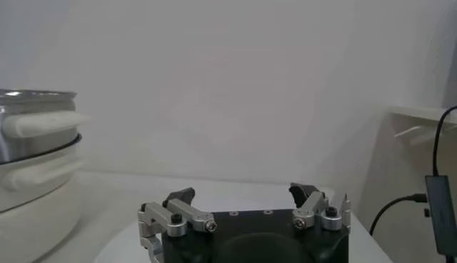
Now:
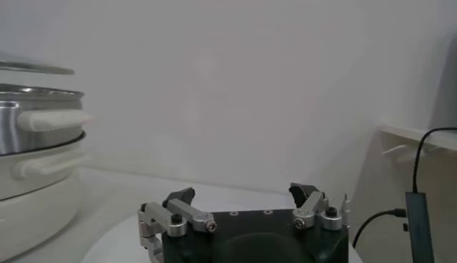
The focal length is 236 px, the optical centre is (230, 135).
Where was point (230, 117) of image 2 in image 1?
[233, 109]
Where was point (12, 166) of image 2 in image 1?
[2, 177]
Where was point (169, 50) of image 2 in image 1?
[164, 43]
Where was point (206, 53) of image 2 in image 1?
[202, 43]
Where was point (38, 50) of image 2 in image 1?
[26, 53]
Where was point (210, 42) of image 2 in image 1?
[206, 32]
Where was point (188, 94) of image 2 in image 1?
[186, 89]
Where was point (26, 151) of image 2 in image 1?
[17, 159]
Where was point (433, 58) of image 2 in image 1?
[444, 32]
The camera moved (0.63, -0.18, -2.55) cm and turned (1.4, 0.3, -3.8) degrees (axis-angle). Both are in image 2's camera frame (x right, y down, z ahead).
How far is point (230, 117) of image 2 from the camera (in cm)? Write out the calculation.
Same point in image 1: (233, 109)
Lens distortion: small
With the camera's turn undone = (233, 109) rotated by (-1.4, -0.3, 3.8) degrees = (233, 115)
Parallax in x = 233 − 230 = 3 px, too small to triangulate
Depth ≈ 61.2 cm
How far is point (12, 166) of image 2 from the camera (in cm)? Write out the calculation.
Same point in image 1: (2, 177)
Lens distortion: small
With the camera's turn undone = (2, 177) rotated by (-1.4, -0.3, 3.8) degrees = (-4, 168)
Parallax in x = -4 − 12 = -16 px
Pixels from centre = -4 − 230 = -234 px
Depth = (focal length × move right − pixels from centre × move ahead) / parallax = (236 × 0.63 − (-234) × (-2.55)) / (-16) = (148.68 − 596.7) / (-16) = -448.02 / (-16) = 28.0 cm
